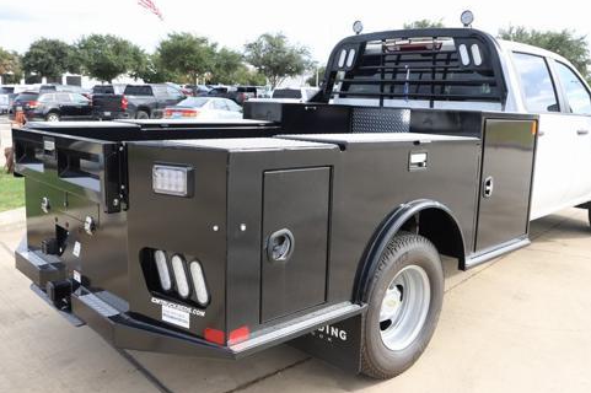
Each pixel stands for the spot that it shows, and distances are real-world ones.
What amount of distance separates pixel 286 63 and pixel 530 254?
186ft

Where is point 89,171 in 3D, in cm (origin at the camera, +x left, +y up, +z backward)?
(106, 13, -296)

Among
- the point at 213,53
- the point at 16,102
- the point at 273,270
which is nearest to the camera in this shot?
the point at 273,270

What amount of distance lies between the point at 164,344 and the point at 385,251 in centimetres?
125

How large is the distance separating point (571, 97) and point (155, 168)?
15.3 ft

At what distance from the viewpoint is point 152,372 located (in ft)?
11.6

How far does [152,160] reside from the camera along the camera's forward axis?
250cm

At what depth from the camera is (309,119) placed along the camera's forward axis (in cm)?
514

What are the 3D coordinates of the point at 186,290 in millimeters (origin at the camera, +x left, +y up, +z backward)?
(480, -411, -2533)

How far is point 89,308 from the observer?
287 centimetres

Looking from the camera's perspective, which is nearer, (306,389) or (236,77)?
(306,389)

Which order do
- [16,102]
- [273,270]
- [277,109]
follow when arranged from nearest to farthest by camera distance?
[273,270] → [277,109] → [16,102]

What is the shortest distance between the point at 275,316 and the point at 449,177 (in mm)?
1540

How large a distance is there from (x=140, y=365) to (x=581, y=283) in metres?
4.08

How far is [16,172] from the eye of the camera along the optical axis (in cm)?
390

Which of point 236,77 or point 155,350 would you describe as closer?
point 155,350

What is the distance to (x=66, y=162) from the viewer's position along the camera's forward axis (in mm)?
3188

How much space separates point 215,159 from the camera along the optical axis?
227 cm

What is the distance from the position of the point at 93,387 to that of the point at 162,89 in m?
25.3

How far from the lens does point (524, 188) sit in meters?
4.38

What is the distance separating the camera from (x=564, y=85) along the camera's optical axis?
548 cm

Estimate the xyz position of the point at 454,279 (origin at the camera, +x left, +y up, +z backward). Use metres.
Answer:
(-1.49, -0.78, -5.37)
